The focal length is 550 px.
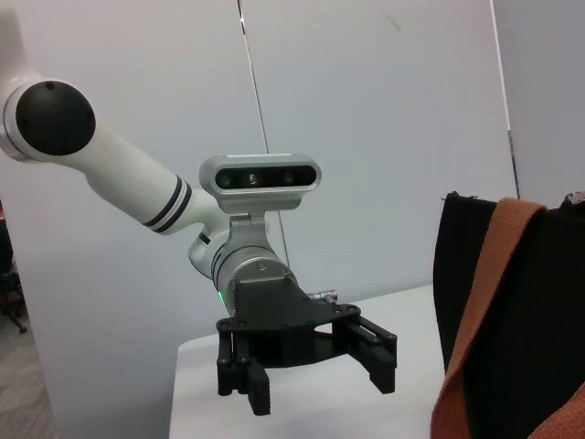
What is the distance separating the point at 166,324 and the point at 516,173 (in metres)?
0.632

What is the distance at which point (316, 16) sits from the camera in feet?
2.832

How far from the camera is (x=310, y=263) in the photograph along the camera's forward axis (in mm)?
902

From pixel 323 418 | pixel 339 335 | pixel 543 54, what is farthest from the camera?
pixel 543 54

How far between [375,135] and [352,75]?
102 mm

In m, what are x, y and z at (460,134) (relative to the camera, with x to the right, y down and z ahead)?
(0.268, -0.142, 0.923)

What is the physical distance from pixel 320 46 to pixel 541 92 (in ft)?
1.128

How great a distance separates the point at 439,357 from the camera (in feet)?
2.036

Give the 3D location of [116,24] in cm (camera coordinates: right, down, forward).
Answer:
(-26.6, -28.7, 81.7)

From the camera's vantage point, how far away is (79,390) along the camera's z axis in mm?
872

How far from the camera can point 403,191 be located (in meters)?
0.917

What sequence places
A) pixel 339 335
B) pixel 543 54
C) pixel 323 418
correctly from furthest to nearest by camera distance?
pixel 543 54
pixel 323 418
pixel 339 335

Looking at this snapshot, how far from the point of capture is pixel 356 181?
0.901 metres

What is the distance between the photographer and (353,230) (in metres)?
0.908

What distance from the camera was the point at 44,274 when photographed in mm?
845

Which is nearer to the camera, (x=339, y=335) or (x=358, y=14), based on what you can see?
(x=339, y=335)

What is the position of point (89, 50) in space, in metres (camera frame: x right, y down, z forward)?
(-0.306, -0.247, 0.815)

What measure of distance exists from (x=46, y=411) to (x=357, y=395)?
1.835 meters

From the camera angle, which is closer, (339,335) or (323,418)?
(339,335)

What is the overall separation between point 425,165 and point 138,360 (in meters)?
0.561

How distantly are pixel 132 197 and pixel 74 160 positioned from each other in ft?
0.216

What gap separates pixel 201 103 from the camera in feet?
2.782

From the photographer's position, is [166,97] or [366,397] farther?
[166,97]
